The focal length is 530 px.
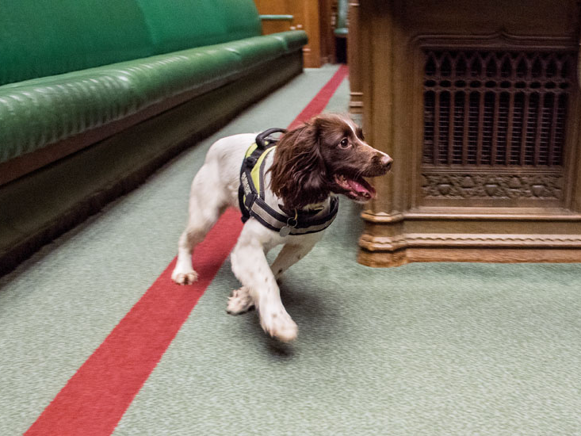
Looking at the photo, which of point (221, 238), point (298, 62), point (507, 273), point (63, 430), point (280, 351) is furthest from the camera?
point (298, 62)

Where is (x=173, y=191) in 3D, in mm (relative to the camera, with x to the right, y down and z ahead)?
(-629, -143, 2876)

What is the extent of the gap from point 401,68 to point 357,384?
104cm

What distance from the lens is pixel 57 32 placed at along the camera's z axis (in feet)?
8.31

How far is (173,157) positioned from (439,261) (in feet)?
7.07

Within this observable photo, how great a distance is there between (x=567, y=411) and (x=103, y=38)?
9.22 ft

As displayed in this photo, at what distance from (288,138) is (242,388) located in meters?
0.63

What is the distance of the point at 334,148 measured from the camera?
1.36 meters

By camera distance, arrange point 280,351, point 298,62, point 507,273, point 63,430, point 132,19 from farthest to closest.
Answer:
1. point 298,62
2. point 132,19
3. point 507,273
4. point 280,351
5. point 63,430

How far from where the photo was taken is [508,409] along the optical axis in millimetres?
1195

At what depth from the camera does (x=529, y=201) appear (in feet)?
6.29

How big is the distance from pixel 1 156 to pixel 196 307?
2.53ft

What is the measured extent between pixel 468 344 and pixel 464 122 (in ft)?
2.68

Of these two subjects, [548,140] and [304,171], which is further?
[548,140]

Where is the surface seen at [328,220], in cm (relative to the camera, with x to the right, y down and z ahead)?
(11, 1, 149)

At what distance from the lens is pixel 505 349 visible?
1.42 meters

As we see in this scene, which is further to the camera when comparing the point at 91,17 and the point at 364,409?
the point at 91,17

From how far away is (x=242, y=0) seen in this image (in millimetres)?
6386

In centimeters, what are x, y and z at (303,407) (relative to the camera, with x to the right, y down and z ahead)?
(3, 43, 122)

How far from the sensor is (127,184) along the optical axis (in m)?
2.86

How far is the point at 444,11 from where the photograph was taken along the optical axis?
5.70ft

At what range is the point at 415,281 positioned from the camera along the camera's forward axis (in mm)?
1810
